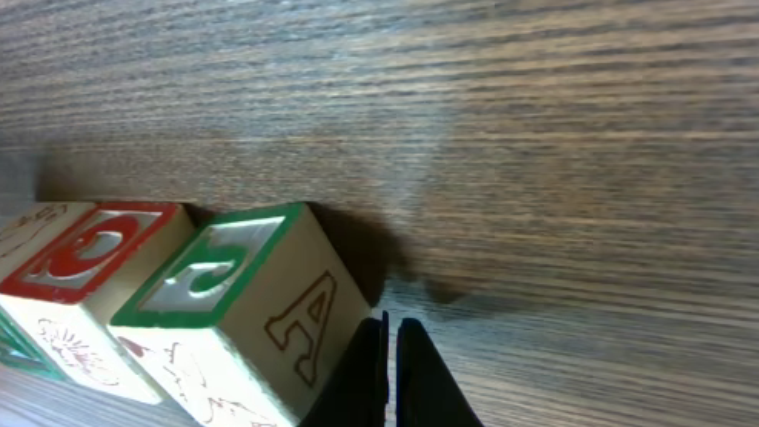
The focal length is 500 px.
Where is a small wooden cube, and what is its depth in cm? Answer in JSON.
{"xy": [237, 323], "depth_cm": 7.4}
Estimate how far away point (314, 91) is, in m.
0.08
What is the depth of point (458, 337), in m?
0.10
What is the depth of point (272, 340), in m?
0.08
